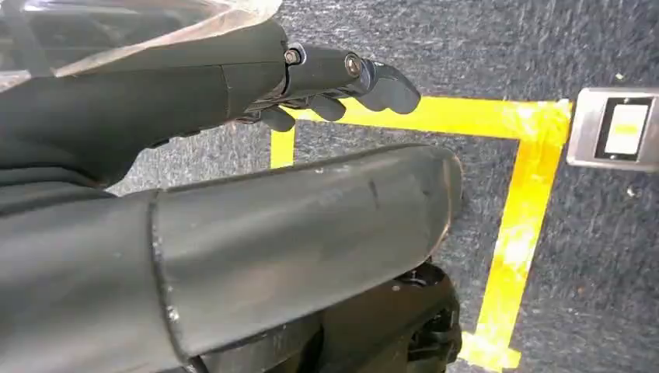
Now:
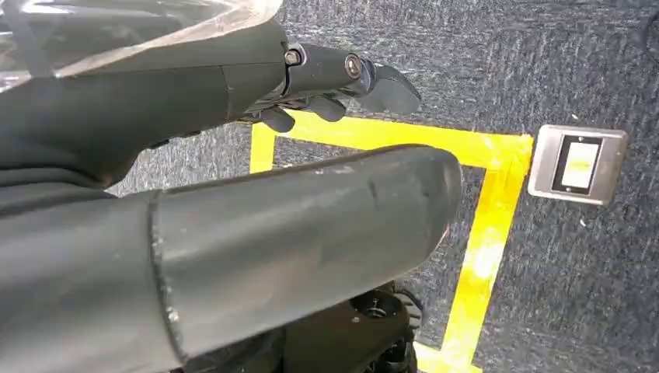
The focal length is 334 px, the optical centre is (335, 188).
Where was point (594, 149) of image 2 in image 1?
[642, 111]
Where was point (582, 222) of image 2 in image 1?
[629, 192]
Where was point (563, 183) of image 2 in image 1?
[607, 150]
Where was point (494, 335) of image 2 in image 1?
[533, 316]
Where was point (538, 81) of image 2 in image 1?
[576, 40]
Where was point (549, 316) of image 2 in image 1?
[594, 295]
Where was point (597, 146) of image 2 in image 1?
[647, 107]
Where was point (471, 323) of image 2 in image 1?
[507, 305]
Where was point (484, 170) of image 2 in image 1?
[518, 141]
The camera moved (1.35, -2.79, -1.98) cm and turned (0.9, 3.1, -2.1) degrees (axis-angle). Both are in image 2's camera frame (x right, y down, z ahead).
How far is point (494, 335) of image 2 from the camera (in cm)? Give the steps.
Same point in image 1: (533, 316)
Lens distortion: small
Without the rotation = (533, 316) rotated by (-0.9, -3.1, 2.1) degrees = (506, 325)
Disparity in x = 506 - 494 = 12 px
Pixels from centre = 506 - 335 = 171 px
Depth = (focal length * move right - pixels from centre * move ahead) / disparity = (334 * 1.35 - 171 * (-1.98)) / 12 = (450.9 - (-338.58)) / 12 = 789.48 / 12 = 65.8 cm
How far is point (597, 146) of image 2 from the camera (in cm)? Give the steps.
Same point in image 1: (647, 107)
Lens distortion: small
Without the rotation = (647, 107) rotated by (-0.9, -3.1, 2.1) degrees = (616, 127)
Disparity in x = 616 - 597 = 19 px
Pixels from centre = 616 - 335 = 281 px
Depth = (focal length * move right - pixels from centre * move ahead) / disparity = (334 * 1.35 - 281 * (-1.98)) / 19 = (450.9 - (-556.38)) / 19 = 1007.28 / 19 = 53.0 cm
